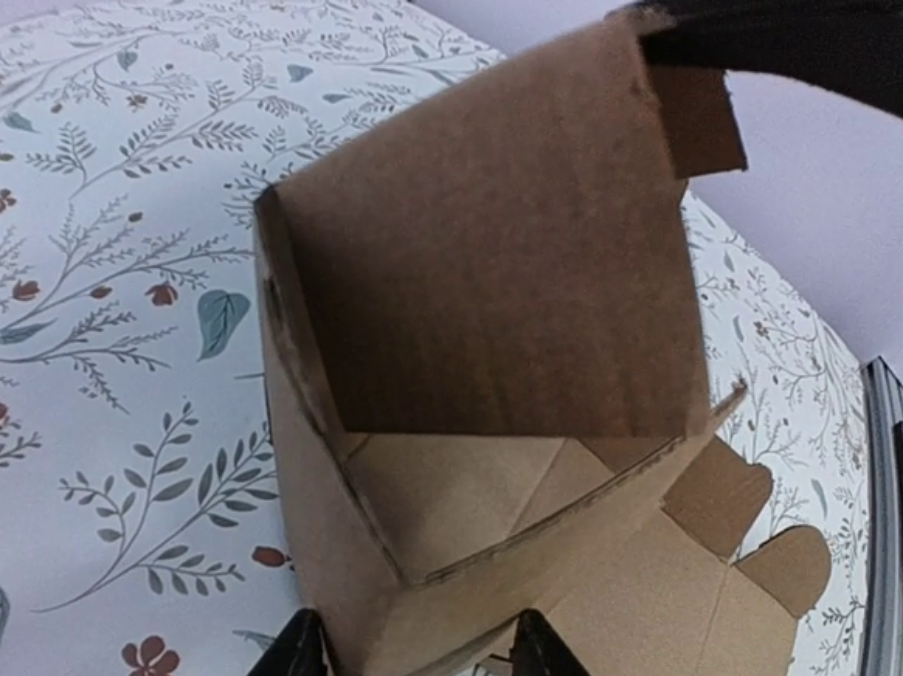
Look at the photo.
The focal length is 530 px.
Along the approach axis only, how far from the fingertips to the cardboard near (681, 631) in cm? Leave out the unit. -> 5.2
need to line up on the cardboard near (681, 631), how much each way
I need it in cm. Leave out the unit. Use signs: + is right and down. -> 10.4, 8.3
Move the end effector until it points at the paper box near (481, 318) — how far in each direction, sideways and vertical in cm? Leave out the unit. Positive means right and down. -> 0.7, -6.7
